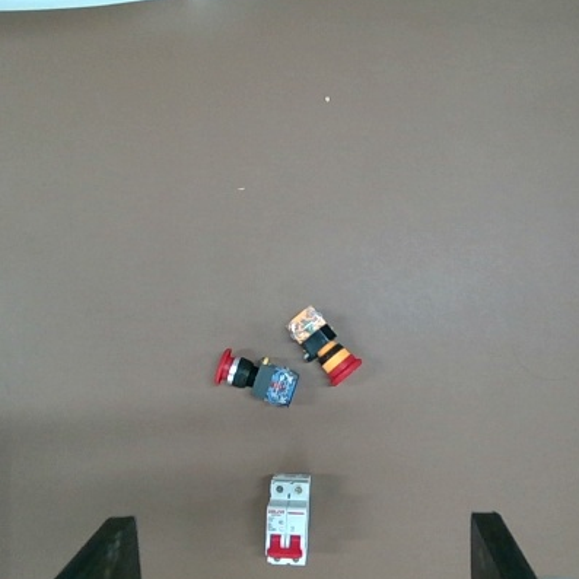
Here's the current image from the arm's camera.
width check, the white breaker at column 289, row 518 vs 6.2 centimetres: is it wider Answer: no
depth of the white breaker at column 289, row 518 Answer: 50.2 centimetres
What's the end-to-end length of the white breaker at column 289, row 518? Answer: 7.9 centimetres
